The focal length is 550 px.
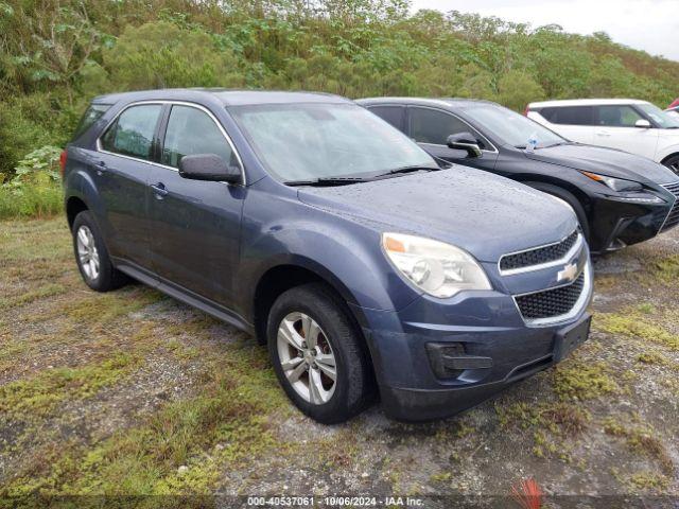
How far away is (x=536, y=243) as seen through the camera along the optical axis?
8.78 feet

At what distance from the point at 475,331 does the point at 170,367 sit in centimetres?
205

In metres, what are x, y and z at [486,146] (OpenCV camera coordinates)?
(1.53, -1.12, 5.73)

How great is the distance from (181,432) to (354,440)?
886mm

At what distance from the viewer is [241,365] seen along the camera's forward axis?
3525 mm

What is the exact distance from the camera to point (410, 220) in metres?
2.66

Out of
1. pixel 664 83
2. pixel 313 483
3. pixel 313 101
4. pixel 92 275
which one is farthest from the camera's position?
pixel 664 83

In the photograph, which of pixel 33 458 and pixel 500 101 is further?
pixel 500 101

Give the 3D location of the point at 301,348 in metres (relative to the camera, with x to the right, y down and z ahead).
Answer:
(-0.20, 0.49, 2.88)

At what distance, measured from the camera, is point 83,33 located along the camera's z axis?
41.1ft

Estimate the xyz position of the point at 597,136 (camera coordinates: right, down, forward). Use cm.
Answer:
(467, -214, 995)

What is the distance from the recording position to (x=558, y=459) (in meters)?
2.63

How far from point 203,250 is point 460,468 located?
6.32 feet

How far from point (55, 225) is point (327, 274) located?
6.16m

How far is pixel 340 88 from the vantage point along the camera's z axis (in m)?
12.6

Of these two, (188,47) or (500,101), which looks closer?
(188,47)

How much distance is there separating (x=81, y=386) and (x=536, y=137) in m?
5.04

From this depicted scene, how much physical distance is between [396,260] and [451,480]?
104cm

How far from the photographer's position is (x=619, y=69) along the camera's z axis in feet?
75.0

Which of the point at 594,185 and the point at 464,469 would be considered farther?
the point at 594,185

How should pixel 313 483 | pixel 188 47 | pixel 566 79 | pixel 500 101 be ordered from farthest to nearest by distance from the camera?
pixel 566 79
pixel 500 101
pixel 188 47
pixel 313 483

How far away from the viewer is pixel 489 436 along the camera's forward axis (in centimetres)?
280

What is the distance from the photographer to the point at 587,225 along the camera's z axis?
4.98 metres
